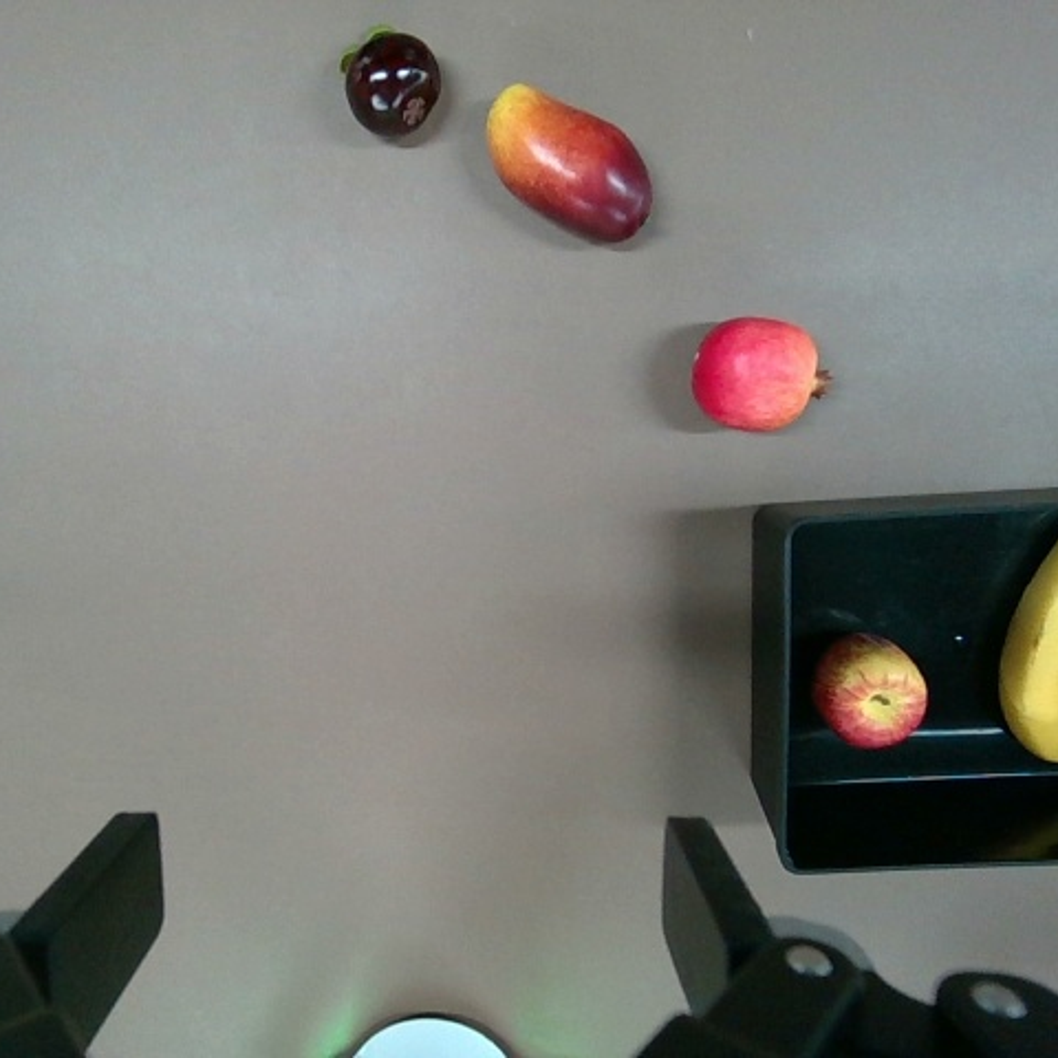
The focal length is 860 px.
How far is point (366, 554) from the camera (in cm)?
63.8
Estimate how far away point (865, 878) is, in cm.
68.0
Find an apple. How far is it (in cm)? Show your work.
Location: (867, 684)
Edges: (827, 649), (911, 733)
Apparent size = √((911 - 827)² + (733 - 649)²) = 119 px
Actual size ≈ 7.8 cm
Distance from the camera = focal length × actual size / apparent size = 860 × 7.8 / 119 = 56.4 cm
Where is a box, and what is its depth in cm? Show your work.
Location: (926, 571)
Edges: (952, 496), (966, 864)
Apparent size = √((966 - 952)² + (864 - 496)²) = 368 px
Actual size ≈ 24.4 cm
Distance from the camera = focal length × actual size / apparent size = 860 × 24.4 / 368 = 57.0 cm
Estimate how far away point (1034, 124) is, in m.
0.557
